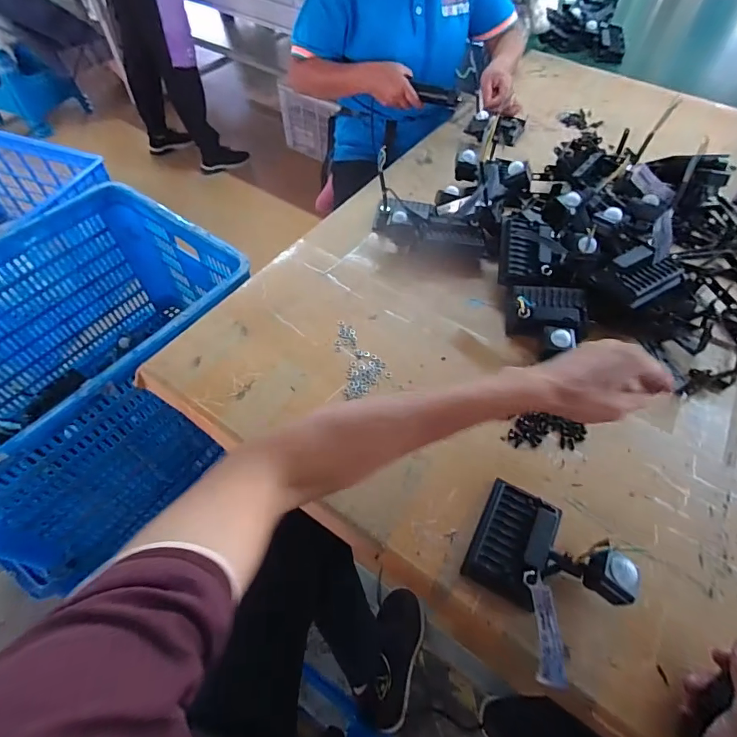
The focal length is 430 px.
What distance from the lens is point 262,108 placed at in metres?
2.415

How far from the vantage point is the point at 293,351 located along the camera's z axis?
1.889 ft

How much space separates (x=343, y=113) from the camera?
1.129 m

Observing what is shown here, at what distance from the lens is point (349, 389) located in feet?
1.787

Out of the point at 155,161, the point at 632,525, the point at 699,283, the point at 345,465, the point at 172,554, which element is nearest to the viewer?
the point at 172,554

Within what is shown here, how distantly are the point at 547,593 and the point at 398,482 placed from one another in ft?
0.585

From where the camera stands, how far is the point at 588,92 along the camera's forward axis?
1.009 metres

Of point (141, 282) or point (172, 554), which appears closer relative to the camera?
point (172, 554)

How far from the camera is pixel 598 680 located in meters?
0.385

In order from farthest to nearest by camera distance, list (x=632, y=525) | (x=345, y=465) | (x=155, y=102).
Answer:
(x=155, y=102) > (x=632, y=525) > (x=345, y=465)

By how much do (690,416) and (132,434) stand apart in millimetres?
845

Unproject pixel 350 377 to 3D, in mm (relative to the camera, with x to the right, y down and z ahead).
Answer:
(-23, 11, 555)

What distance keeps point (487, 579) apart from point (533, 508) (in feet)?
0.278

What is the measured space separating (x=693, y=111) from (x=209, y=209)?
2.202m

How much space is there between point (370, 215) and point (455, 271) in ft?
0.607

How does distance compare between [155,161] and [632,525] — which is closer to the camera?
[632,525]

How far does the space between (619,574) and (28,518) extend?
0.803m

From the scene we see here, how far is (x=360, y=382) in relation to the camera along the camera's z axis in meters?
0.552

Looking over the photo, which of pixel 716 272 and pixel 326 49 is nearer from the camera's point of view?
pixel 716 272

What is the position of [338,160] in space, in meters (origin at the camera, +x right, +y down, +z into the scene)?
(-0.080, -0.562, 1.163)

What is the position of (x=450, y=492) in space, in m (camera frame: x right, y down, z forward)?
(0.092, 0.138, 0.480)

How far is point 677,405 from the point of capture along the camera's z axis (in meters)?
0.538

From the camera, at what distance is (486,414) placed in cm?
38.1
